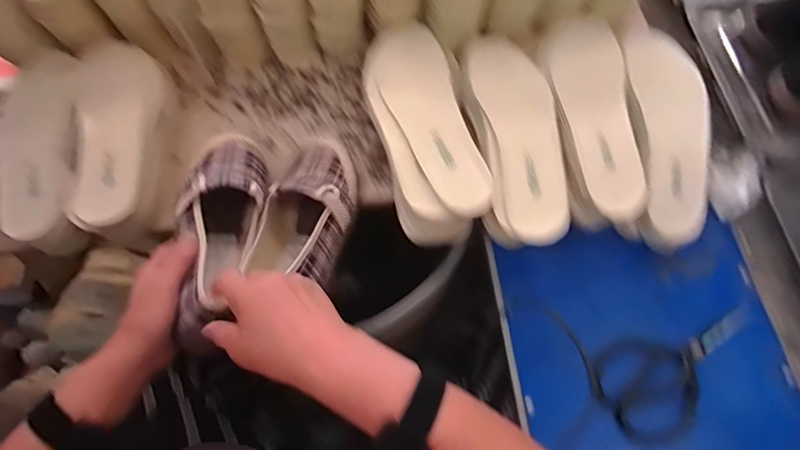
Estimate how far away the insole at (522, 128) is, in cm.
49.4
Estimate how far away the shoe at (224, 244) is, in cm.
44.5
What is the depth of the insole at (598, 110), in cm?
50.3
